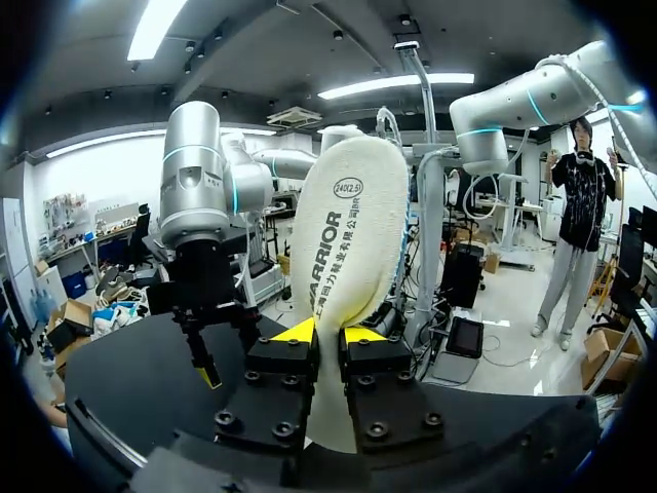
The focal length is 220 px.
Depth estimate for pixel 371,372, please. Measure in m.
about 0.072 meters

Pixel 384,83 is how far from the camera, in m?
about 2.550 meters

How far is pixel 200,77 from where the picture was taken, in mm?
about 2358 millimeters

